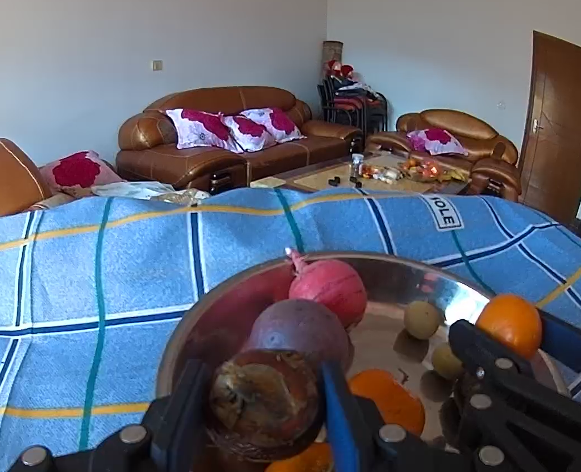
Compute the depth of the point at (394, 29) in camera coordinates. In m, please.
Approximately 3.50 m
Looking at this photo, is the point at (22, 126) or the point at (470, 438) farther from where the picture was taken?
The point at (22, 126)
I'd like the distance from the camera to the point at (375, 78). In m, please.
Approximately 3.85 m
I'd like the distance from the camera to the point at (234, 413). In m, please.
Approximately 0.09 m
